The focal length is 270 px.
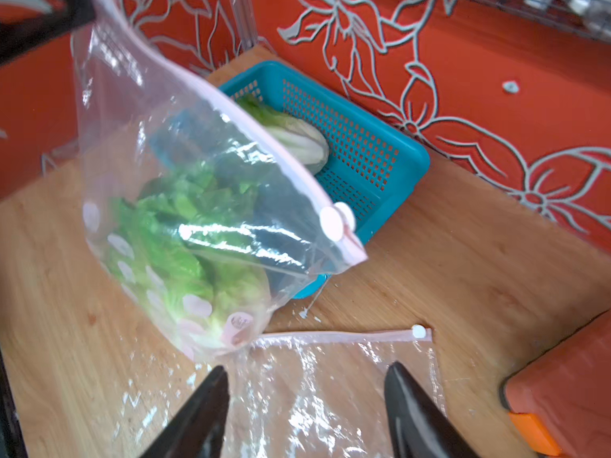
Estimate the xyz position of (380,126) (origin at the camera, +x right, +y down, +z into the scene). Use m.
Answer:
(0.107, -0.138, 0.382)

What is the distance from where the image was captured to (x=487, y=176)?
1.505 ft

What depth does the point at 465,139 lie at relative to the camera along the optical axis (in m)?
0.45

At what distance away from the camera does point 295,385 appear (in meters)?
0.34

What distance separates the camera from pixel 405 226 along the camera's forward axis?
42.7 cm

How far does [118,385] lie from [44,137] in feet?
1.71

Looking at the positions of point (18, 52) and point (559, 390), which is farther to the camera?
point (559, 390)

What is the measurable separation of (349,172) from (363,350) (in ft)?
0.88

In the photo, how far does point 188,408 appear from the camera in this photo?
75 mm

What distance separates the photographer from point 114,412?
0.34m

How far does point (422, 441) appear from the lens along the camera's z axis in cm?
7.1

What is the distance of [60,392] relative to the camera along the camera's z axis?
359 mm

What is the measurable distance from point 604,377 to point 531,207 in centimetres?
25.0

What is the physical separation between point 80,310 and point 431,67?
2.138 feet

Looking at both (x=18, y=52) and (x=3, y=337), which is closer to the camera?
(x=18, y=52)

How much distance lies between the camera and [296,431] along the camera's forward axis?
315mm

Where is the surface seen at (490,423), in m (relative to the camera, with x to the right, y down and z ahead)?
(0.209, 0.205, 0.302)

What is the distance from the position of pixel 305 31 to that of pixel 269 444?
2.252 feet

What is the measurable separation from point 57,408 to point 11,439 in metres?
0.06

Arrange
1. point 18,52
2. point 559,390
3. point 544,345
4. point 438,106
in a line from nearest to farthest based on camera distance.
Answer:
point 18,52
point 559,390
point 544,345
point 438,106

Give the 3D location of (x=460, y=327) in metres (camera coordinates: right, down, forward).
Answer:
(0.204, 0.120, 0.351)

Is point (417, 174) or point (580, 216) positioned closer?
point (417, 174)

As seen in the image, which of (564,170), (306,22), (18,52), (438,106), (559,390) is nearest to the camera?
(18,52)
